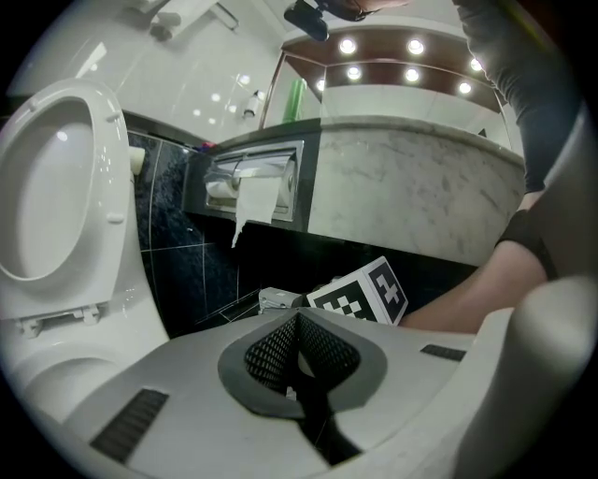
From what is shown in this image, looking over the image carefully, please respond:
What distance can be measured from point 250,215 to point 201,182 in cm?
29.0

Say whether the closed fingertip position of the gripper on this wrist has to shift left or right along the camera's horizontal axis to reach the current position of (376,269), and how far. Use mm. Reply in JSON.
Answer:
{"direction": "right", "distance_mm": 70}

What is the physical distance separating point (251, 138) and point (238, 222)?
0.674 feet

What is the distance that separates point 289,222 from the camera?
0.269 meters

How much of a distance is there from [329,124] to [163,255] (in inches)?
26.27

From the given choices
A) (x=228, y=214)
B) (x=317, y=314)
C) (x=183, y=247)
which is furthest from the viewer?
(x=183, y=247)

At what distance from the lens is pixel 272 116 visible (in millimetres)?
737

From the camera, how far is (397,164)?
18.1cm

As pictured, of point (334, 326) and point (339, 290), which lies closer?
point (334, 326)

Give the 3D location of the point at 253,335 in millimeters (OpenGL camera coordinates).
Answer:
(-23, -56, -68)

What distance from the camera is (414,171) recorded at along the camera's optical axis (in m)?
0.170

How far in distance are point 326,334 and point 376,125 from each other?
0.291 m

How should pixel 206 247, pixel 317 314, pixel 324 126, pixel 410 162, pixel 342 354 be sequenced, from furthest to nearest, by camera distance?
1. pixel 206 247
2. pixel 324 126
3. pixel 410 162
4. pixel 317 314
5. pixel 342 354

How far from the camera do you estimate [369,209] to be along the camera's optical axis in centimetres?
20.7

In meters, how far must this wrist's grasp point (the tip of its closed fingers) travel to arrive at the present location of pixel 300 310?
0.010

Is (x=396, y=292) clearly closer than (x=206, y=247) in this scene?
Yes

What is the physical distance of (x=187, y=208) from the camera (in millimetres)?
453

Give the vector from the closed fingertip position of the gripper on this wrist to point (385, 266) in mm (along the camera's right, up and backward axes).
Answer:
(90, 21, -27)

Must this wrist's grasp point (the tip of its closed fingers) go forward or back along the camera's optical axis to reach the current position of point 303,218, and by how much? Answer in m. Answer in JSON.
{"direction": "forward", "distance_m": 0.146}

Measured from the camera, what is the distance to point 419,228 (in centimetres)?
17.5

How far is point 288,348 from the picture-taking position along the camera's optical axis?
3.36 inches

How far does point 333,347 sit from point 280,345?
0.034 meters

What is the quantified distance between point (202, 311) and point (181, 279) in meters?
0.228

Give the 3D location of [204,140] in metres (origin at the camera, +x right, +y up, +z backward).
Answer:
(-0.385, 0.406, -0.469)

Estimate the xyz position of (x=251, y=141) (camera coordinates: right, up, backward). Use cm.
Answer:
(-10.4, 22.8, -29.5)

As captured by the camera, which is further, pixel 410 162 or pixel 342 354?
pixel 410 162

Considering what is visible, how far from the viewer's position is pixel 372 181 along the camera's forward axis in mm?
201
